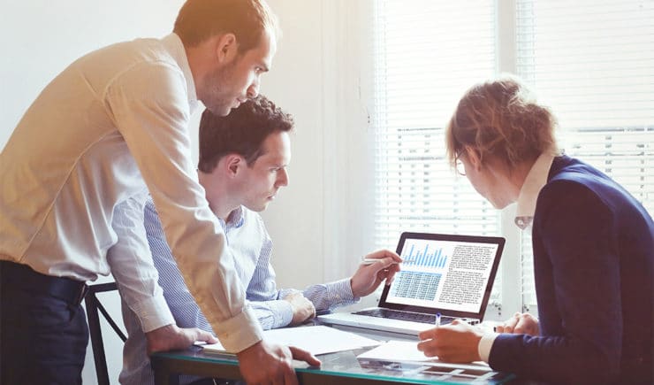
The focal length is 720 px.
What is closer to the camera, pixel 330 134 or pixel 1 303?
pixel 1 303

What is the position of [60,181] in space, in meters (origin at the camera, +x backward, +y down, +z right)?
(-1.45, -0.02, -0.53)

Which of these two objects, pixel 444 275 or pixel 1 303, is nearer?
pixel 1 303

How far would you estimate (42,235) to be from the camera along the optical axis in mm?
1447

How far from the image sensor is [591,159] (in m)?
2.73

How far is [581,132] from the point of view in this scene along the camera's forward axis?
2754 mm

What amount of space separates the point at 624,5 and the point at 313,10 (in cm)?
124

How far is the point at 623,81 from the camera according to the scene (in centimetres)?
270

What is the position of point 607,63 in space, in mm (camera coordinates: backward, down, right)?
(-2729, -486, 1057)

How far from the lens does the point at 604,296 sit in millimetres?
1301

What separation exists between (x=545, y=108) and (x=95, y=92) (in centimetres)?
95

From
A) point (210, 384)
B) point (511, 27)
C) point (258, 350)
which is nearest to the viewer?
point (258, 350)

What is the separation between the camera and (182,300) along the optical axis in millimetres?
1847

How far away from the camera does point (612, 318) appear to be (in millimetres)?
1301

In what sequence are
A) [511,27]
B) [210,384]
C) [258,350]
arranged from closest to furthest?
[258,350]
[210,384]
[511,27]

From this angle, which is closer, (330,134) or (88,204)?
(88,204)

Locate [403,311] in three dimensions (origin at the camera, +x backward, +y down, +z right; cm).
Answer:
(-219, 36, 23)

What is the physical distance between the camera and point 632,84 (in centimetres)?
269

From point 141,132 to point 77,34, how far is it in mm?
1104

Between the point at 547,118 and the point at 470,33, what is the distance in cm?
142

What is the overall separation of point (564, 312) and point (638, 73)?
164 cm

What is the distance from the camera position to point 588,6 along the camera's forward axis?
2752 millimetres

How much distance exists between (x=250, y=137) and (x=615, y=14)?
153 cm
